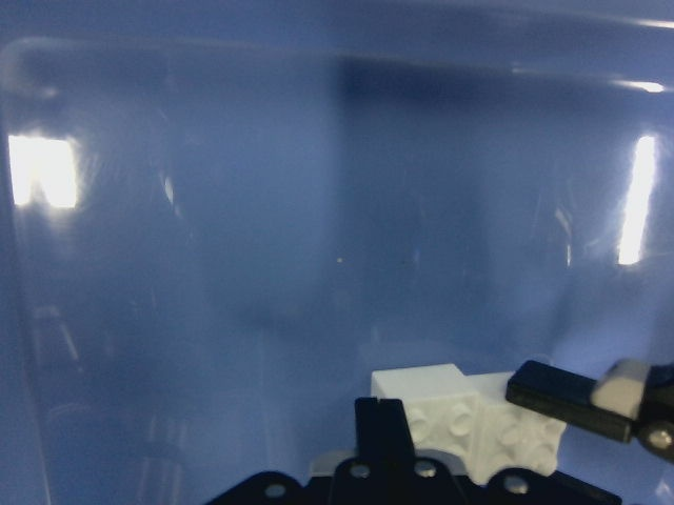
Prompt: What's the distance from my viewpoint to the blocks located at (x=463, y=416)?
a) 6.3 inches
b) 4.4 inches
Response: a) 6.3 inches

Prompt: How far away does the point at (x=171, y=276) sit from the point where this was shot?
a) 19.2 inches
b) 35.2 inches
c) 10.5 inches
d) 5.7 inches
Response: d) 5.7 inches

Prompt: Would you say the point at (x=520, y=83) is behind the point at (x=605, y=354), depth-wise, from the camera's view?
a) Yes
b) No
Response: b) No

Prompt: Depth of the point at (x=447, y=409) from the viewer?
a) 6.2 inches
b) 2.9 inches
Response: a) 6.2 inches

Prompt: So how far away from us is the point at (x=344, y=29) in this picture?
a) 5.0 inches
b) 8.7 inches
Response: a) 5.0 inches

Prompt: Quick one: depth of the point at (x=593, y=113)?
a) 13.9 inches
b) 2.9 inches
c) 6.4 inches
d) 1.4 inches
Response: c) 6.4 inches

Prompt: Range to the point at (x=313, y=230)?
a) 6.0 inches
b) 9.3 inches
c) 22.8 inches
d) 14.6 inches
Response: a) 6.0 inches

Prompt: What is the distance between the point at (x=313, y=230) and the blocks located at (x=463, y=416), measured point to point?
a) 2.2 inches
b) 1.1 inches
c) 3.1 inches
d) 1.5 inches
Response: c) 3.1 inches

